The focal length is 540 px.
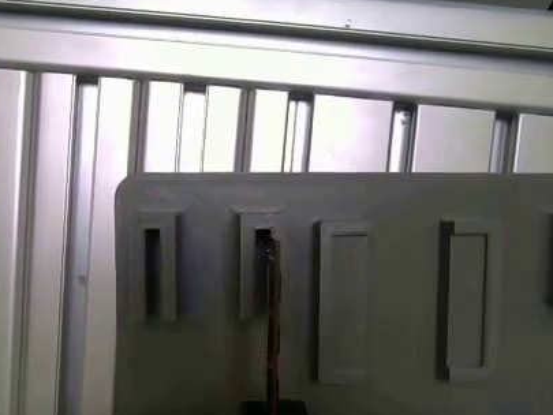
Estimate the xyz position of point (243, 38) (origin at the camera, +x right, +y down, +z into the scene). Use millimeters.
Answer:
(-13, -62, 205)

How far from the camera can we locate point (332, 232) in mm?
195

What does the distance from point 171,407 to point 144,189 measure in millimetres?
81

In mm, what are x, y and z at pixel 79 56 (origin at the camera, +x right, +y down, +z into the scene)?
(-72, -55, 196)

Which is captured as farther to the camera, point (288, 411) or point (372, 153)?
point (372, 153)

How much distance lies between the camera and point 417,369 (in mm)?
201

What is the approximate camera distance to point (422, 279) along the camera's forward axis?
20.1cm

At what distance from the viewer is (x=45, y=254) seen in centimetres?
19.5

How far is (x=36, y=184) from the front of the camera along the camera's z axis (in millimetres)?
195

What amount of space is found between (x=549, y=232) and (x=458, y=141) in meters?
0.05

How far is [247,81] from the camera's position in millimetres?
203

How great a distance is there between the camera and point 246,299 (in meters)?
0.19

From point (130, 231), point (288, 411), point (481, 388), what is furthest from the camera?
point (481, 388)

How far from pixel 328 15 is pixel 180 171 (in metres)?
0.08

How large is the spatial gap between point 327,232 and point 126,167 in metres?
0.08

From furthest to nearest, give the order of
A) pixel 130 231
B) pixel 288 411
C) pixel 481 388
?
pixel 481 388
pixel 130 231
pixel 288 411

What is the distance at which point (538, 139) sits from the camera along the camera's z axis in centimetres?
21.6

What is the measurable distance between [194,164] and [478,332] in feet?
0.40

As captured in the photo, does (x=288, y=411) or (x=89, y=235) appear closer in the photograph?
(x=288, y=411)

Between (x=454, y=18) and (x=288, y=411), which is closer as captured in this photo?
(x=288, y=411)

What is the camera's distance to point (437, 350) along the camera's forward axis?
201 mm

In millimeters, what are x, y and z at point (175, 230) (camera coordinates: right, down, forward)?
(-35, 8, 186)
